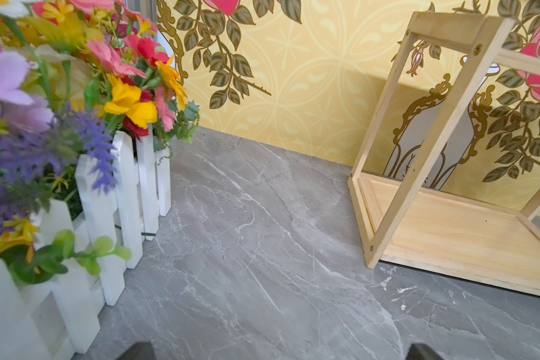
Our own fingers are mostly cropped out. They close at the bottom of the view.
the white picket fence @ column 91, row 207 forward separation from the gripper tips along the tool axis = 7.2 centimeters
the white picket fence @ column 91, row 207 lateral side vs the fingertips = left
